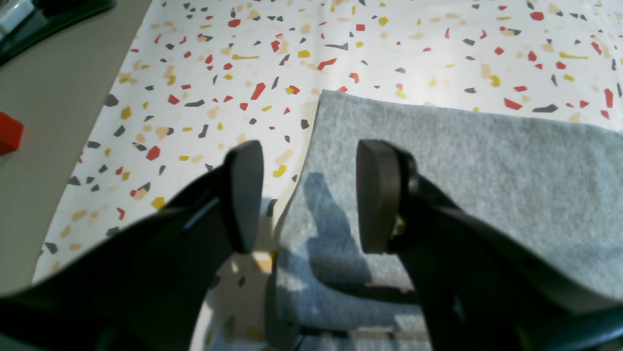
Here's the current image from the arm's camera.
Compute the norm of the vector from the surface at (331,202) to the surface at (32,272).
I'd say 24.5 cm.

Determine whether the surface at (386,127) is positioned at a distance of less than 34 cm from the camera.
yes

What's the z-distance of the surface at (331,202) from the camera?
Roughly 20.3 cm from the viewpoint.

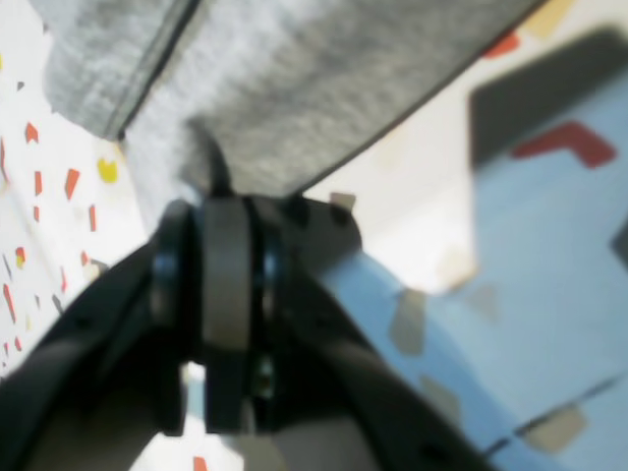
Compute the norm of the vector from the surface at (84,355) to the surface at (46,397).
I'd say 0.9 cm.

Determine whether the surface at (181,270) is positioned at a distance of less than 4.7 cm from the camera.
no

What's the z-distance of the surface at (84,355) from the camera?
Roughly 7.3 cm from the viewpoint.

